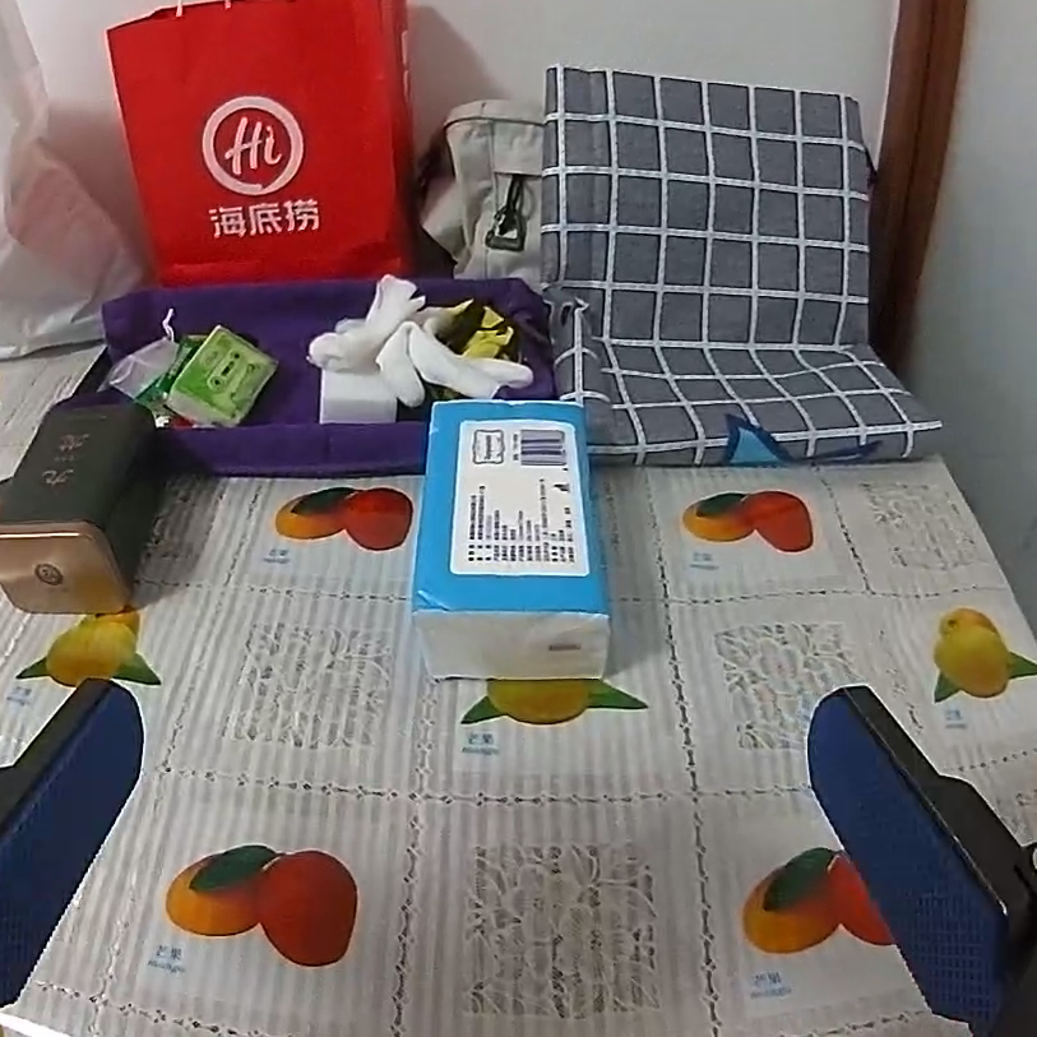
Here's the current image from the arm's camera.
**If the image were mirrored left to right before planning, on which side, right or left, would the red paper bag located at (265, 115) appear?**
Right.

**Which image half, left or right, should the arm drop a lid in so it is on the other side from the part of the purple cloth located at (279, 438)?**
Right.

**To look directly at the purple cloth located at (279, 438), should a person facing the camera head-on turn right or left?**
Right.

